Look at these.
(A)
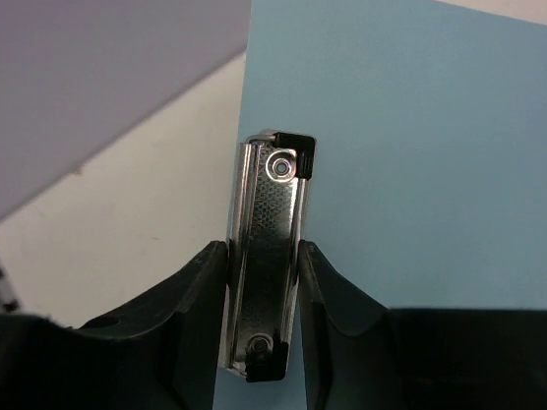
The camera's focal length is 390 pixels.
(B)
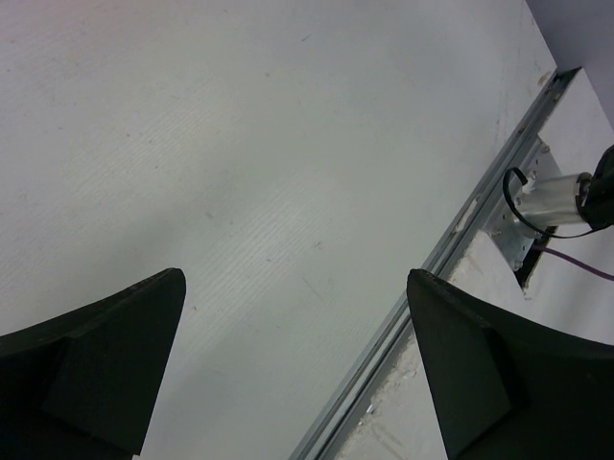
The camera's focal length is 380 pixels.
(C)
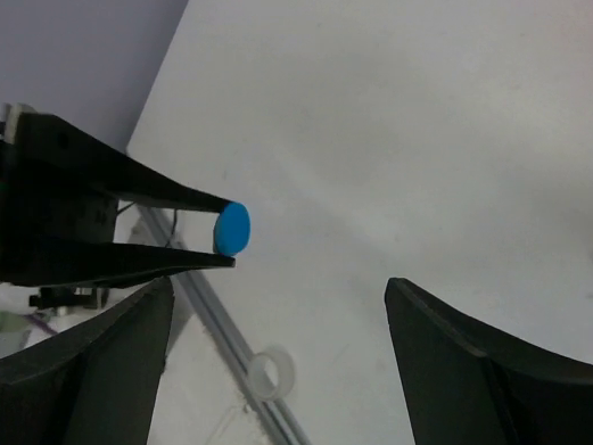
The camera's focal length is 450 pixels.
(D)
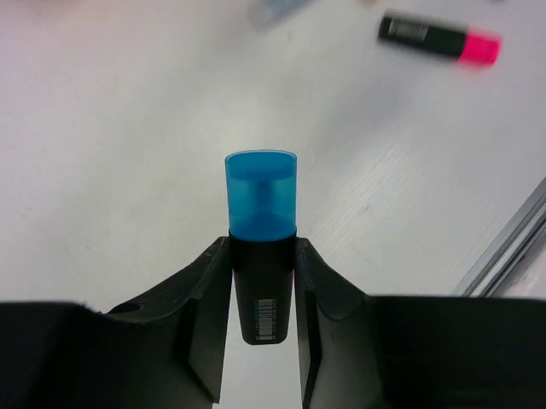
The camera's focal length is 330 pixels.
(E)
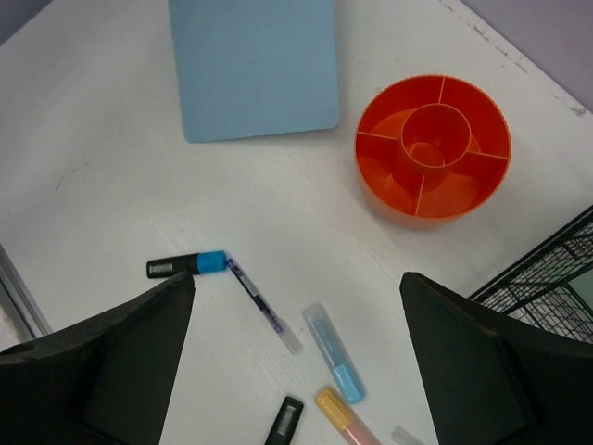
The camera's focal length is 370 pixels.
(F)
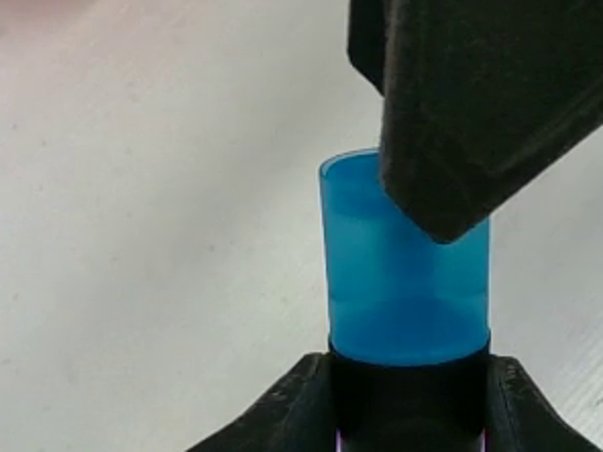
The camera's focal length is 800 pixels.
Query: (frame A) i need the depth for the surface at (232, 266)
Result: Approximately 0.141 meters.
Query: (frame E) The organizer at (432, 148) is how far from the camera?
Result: About 0.417 meters.
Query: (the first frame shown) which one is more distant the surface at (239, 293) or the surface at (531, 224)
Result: That's the surface at (531, 224).
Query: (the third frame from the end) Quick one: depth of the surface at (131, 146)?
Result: Roughly 0.285 meters.
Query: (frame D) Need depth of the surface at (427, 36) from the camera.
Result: Approximately 0.283 meters.
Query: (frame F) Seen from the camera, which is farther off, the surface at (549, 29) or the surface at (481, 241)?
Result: Farther: the surface at (481, 241)
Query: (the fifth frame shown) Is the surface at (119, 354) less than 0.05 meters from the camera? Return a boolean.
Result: false
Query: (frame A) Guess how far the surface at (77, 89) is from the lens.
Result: It's roughly 0.234 meters from the lens.
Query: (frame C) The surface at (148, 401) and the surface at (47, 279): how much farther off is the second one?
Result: It's 0.072 meters deeper.
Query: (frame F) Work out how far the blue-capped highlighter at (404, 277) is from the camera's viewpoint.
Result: Somewhere near 0.119 meters.
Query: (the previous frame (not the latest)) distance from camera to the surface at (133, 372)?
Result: The surface at (133, 372) sits about 0.097 meters away.
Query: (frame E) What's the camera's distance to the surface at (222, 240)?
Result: Looks like 0.469 meters.
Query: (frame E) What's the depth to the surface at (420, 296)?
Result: About 0.127 meters.
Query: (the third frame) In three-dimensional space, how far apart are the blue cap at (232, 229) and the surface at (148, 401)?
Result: It's about 0.138 meters.
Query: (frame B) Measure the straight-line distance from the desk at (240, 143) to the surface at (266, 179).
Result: About 0.039 meters.
